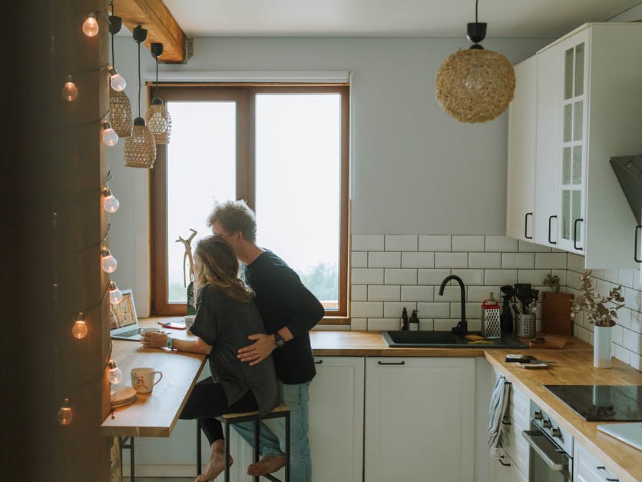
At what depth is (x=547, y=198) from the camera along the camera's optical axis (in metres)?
3.44

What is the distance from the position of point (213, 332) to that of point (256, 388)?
34cm

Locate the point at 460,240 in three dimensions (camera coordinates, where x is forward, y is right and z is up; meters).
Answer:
(4.10, 0.87, 0.00)

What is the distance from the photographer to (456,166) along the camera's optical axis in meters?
4.09

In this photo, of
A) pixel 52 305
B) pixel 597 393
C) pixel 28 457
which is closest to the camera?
pixel 28 457

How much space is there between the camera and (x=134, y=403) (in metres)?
2.11

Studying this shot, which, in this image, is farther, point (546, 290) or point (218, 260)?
point (546, 290)

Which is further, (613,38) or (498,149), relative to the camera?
(498,149)

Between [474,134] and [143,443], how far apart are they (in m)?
2.76

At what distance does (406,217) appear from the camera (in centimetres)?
410

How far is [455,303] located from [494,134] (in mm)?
1074

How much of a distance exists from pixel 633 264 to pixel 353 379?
1530 millimetres

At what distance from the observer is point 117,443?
7.35 feet

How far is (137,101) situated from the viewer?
3955 millimetres

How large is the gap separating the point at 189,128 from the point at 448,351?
2.10 meters

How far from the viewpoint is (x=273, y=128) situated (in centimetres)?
416

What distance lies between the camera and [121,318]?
142 inches

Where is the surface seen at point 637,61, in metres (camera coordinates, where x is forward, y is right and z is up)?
(3.00, 1.42, 0.81)

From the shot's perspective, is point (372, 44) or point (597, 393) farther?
point (372, 44)

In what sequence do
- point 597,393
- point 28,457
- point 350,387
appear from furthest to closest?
point 350,387, point 597,393, point 28,457

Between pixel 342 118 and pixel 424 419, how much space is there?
74.7 inches

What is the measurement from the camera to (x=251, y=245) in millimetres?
3210

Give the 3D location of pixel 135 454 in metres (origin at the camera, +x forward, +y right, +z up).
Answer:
(3.84, -1.11, -1.28)
